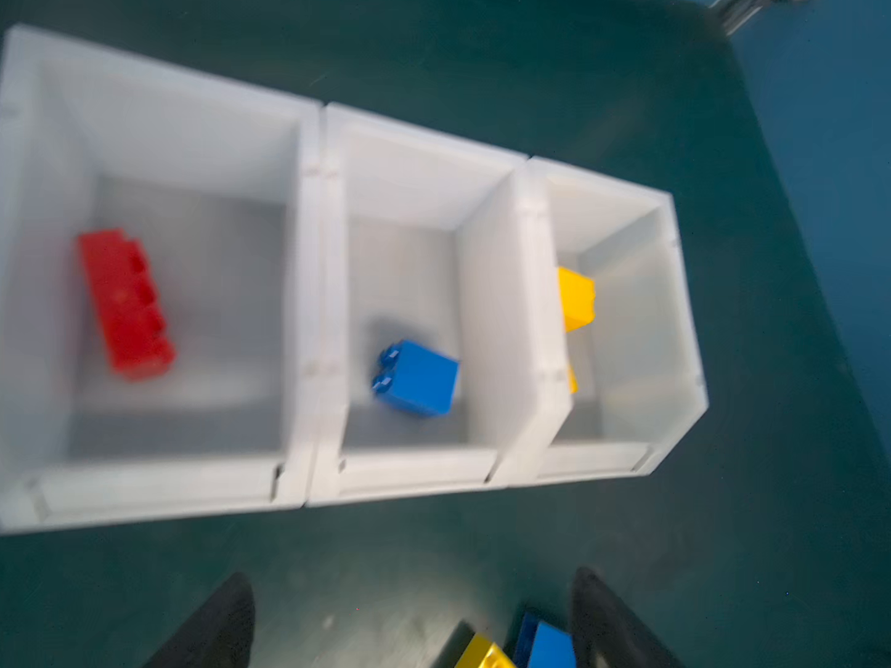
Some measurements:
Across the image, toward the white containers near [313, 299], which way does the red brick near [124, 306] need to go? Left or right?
Right

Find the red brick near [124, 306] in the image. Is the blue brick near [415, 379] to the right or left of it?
Right

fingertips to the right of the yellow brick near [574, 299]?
Nope

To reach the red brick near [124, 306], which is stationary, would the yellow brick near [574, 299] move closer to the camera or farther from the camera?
Closer

